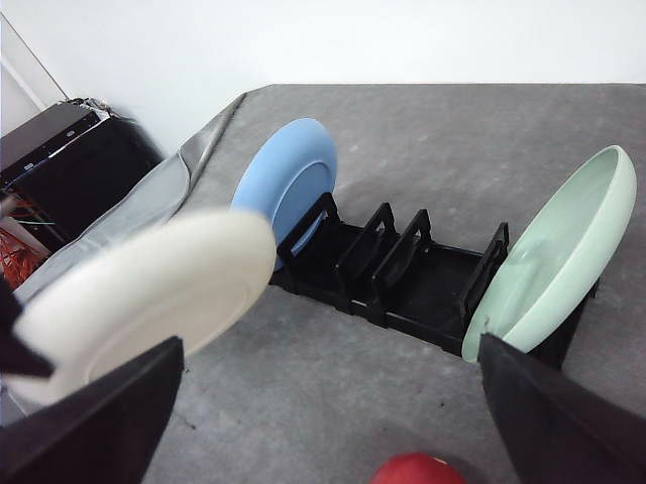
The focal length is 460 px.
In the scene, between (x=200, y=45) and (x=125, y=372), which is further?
(x=200, y=45)

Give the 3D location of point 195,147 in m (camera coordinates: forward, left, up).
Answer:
(0.960, 0.287, 0.195)

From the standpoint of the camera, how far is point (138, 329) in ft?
1.011

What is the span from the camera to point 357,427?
1.379 feet

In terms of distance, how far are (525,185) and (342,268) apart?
0.863 ft

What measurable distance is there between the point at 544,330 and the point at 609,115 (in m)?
0.441

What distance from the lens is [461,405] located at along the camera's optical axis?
1.318 ft

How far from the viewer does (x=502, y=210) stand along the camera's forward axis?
54.8cm

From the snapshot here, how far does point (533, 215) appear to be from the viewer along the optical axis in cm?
52.5

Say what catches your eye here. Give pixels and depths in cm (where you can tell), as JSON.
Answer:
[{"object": "white plate", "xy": [152, 292], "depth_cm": 29.8}, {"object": "pomegranate", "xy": [414, 472]}]

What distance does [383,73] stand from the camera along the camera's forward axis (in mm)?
873

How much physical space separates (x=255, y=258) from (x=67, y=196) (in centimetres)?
161.0

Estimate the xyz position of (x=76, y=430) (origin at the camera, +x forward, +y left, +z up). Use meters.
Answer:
(0.079, 0.044, -0.033)

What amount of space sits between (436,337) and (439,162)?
0.990ft

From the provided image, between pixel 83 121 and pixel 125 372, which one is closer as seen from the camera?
pixel 125 372

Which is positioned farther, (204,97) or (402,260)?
(204,97)

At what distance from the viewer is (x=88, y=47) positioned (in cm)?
151.8

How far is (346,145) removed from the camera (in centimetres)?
77.5
